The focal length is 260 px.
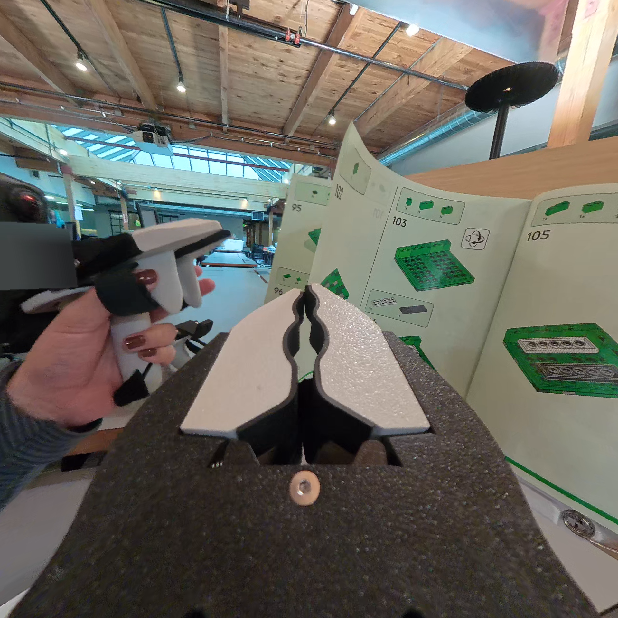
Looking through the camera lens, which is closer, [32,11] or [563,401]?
[563,401]

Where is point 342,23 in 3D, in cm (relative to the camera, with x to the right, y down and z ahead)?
(35.1, -298.0, 270.2)

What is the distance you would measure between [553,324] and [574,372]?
0.094 ft

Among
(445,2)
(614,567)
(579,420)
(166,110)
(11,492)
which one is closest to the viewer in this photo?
(579,420)

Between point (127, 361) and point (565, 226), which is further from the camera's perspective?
point (127, 361)

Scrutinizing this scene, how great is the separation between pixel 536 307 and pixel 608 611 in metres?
0.301

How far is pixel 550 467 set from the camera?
14.2 centimetres

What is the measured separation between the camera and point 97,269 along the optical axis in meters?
0.168

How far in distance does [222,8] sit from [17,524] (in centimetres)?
369.7

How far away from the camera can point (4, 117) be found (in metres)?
4.230

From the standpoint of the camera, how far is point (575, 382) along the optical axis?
5.63 inches

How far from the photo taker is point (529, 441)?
0.493ft

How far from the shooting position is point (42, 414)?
0.163 m

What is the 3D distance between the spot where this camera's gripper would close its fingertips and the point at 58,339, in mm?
158

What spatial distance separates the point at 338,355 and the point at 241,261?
184.33 inches

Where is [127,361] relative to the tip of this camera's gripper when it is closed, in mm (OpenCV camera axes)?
(-138, 50, 55)

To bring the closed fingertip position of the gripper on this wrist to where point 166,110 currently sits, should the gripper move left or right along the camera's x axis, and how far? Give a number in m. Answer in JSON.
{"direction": "left", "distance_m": 2.731}

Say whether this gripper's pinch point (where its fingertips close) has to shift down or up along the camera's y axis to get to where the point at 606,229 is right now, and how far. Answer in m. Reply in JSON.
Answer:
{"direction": "up", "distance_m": 0.036}

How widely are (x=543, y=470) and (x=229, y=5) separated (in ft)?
12.573

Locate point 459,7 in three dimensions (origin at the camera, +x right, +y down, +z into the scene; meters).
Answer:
(0.940, -1.890, 1.624)

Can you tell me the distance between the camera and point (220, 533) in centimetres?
4.4

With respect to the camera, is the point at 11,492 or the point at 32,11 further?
the point at 32,11

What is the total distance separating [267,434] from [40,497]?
0.413 metres

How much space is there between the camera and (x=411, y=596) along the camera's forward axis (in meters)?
0.038

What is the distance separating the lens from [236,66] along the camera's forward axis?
364.8cm

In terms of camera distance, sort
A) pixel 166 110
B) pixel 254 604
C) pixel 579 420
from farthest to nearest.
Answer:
pixel 166 110, pixel 579 420, pixel 254 604

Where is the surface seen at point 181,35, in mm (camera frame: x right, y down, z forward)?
(-1577, -3374, 3203)
